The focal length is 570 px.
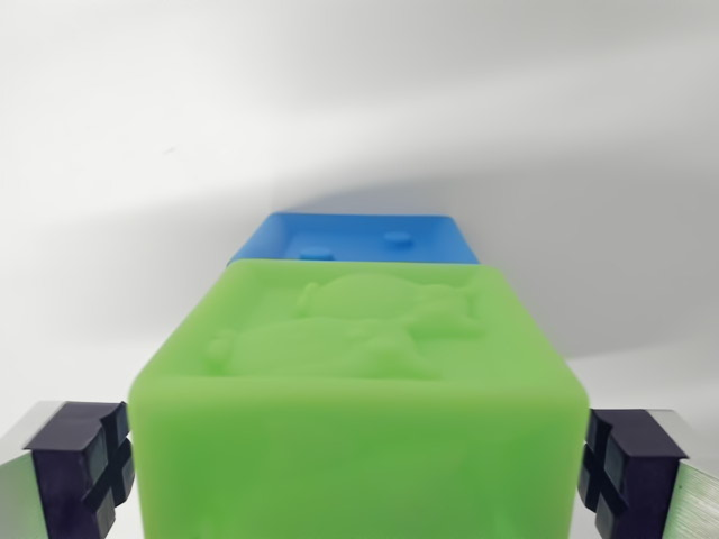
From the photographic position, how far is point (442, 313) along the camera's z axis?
9.5 cm

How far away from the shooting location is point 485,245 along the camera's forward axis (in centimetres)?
16.6

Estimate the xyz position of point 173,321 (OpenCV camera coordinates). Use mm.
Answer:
(-60, 15, 175)

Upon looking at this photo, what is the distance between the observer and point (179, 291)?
17.2cm

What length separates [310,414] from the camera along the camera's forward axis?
2.90 inches

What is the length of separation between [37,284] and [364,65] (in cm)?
11.6

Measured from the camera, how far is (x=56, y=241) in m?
0.168

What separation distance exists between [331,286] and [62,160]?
0.342ft

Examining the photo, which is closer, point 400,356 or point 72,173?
point 400,356

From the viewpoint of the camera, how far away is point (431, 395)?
2.95 inches

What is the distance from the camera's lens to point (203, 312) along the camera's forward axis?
0.094 m

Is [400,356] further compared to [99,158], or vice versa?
[99,158]

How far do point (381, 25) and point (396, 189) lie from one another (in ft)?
0.141

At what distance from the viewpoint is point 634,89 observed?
15.3cm

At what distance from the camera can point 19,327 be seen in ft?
0.579

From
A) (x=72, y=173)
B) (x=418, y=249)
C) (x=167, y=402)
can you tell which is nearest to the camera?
(x=167, y=402)

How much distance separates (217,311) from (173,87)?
8.6cm

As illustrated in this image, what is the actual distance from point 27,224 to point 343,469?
0.138m

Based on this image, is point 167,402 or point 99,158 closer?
point 167,402

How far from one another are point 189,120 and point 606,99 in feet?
0.370

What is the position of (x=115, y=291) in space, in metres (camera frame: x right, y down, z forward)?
(-0.076, 0.006, 0.172)

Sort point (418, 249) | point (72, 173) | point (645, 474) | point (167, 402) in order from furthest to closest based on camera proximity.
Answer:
point (72, 173)
point (418, 249)
point (645, 474)
point (167, 402)

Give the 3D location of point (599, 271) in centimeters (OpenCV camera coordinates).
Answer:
(6.8, 0.0, 16.7)
